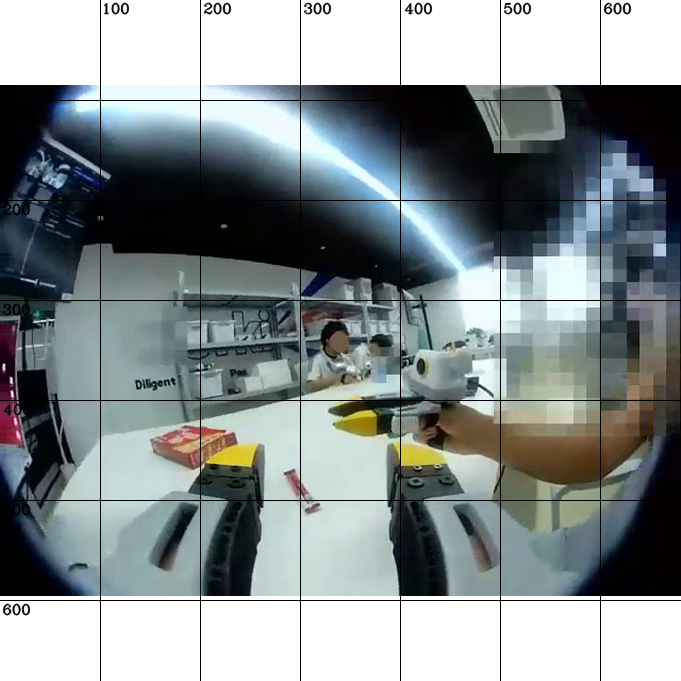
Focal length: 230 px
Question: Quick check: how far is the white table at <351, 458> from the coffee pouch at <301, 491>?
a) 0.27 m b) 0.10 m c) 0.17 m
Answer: c

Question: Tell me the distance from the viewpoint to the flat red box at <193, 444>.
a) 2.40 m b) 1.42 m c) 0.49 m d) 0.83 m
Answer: c

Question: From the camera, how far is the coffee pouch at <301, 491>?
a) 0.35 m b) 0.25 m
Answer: a

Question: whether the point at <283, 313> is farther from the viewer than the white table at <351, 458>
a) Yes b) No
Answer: a

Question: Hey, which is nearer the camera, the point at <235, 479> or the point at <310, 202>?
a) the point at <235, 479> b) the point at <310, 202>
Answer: a

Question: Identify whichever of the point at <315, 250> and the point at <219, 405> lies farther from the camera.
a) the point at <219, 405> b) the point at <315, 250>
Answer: b

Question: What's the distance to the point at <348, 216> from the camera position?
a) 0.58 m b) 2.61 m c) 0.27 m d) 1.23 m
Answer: b

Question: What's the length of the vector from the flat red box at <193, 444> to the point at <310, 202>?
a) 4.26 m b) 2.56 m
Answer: b

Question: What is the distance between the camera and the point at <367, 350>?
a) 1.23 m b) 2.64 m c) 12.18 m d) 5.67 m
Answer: b

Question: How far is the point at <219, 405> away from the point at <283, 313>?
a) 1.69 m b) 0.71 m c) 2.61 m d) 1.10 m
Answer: a

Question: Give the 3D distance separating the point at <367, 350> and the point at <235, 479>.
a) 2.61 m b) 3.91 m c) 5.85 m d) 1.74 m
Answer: a

